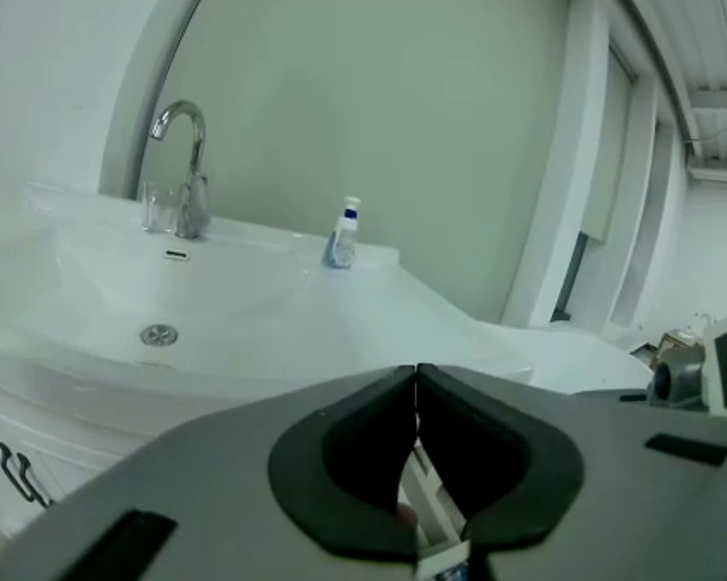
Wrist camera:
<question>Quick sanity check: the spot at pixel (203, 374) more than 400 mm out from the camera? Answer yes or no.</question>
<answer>No</answer>
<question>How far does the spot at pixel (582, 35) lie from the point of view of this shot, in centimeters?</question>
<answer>61</answer>
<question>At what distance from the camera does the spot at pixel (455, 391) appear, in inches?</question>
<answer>3</answer>
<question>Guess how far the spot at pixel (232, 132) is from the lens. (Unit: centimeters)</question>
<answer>60</answer>
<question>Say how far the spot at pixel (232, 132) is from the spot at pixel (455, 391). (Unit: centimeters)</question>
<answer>78</answer>
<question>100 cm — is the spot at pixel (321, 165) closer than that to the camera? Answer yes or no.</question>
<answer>Yes</answer>
